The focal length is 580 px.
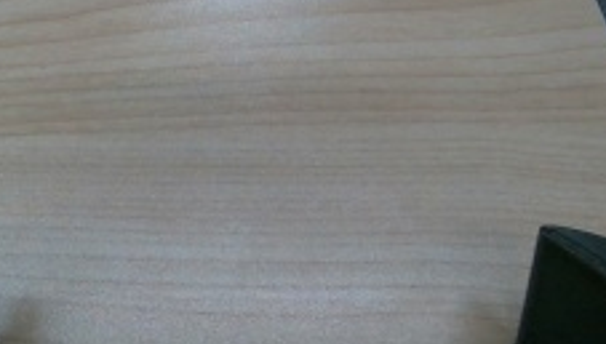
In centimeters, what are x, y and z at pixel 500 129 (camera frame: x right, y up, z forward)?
(4.0, 0.8, 12.9)

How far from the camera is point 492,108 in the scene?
0.132 m

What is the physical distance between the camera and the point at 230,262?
0.343 feet

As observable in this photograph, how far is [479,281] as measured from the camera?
110 millimetres

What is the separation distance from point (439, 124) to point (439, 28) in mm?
27

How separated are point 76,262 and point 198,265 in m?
0.022

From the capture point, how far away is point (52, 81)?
0.394 feet

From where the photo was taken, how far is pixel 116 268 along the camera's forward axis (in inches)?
3.96

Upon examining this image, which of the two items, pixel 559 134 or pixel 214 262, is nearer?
pixel 214 262

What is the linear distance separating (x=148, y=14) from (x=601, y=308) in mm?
106

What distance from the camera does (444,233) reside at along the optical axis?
0.114 m

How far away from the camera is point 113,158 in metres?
0.112

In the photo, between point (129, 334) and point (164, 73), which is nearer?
point (129, 334)

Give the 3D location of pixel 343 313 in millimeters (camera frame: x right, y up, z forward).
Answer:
(7, -25, 103)

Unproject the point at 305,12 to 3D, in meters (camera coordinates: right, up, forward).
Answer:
(0.000, 0.037, 0.140)

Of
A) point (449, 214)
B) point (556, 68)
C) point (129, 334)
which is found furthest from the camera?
point (556, 68)

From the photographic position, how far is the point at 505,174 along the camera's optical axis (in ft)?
0.404

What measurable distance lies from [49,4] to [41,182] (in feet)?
0.160

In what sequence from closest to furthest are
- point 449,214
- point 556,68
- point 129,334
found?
point 129,334 < point 449,214 < point 556,68

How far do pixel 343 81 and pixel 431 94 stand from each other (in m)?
0.019

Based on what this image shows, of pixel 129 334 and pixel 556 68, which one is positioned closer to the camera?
pixel 129 334

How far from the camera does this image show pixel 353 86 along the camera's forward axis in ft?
0.426
